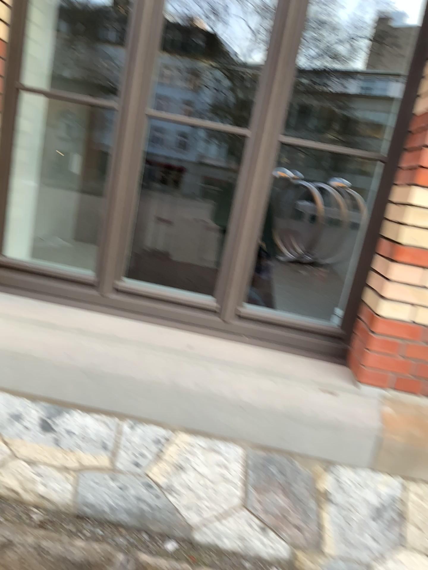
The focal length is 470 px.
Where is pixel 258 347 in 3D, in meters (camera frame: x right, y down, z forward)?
(0.20, 0.30, 2.07)

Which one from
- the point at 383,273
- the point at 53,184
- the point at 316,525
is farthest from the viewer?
the point at 53,184

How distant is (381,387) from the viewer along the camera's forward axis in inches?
75.2

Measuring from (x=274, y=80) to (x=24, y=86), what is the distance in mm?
1092

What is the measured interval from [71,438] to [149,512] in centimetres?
46

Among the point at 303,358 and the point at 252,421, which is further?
the point at 303,358

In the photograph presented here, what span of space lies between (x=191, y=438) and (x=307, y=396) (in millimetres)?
498

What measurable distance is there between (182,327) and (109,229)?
1.78 feet

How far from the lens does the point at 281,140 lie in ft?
6.77

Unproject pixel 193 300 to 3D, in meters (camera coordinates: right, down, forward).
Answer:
(-0.09, 0.10, 2.18)

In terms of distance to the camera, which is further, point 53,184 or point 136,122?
point 53,184

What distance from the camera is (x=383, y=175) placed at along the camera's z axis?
1.98 meters

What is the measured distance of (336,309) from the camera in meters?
2.31

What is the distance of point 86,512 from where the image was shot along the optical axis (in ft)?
6.62

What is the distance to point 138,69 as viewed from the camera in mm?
1953

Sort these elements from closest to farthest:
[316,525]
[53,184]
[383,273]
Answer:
[383,273]
[316,525]
[53,184]

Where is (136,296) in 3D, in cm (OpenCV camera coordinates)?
(-36, 8, 218)

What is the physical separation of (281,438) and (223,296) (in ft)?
2.14

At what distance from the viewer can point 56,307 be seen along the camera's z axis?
2076 millimetres

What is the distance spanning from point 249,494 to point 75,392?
83cm

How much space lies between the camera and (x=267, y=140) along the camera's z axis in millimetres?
1982

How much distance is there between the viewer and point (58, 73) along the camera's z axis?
4.09m

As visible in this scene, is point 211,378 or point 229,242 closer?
point 211,378
